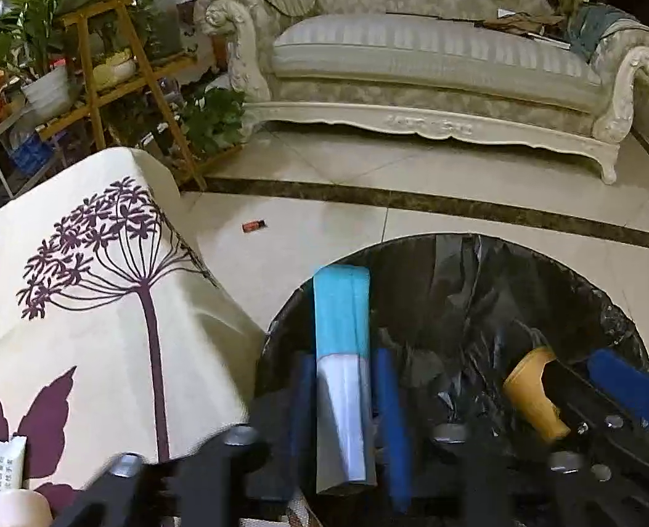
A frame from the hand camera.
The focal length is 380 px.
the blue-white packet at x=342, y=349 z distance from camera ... 124 mm
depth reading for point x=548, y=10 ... 1306 mm
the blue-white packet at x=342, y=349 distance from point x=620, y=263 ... 1282 mm
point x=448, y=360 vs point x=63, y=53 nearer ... point x=448, y=360
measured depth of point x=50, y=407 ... 131 mm
